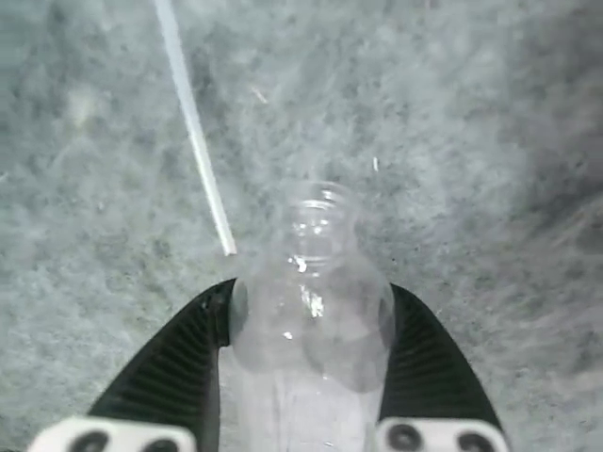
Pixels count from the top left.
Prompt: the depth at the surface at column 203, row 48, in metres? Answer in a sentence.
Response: The surface at column 203, row 48 sits 0.10 m from the camera.

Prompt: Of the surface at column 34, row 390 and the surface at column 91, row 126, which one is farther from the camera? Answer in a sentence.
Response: Of the surface at column 91, row 126 and the surface at column 34, row 390, the more remote from the camera is the surface at column 34, row 390.

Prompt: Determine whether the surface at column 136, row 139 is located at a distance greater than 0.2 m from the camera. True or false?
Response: False.

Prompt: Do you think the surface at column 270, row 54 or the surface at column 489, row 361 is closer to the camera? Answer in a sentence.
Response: Of the surface at column 270, row 54 and the surface at column 489, row 361, the lower depth value goes to the surface at column 270, row 54.

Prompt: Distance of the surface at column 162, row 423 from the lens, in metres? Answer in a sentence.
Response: Looking through the camera, the surface at column 162, row 423 is about 0.08 m away.

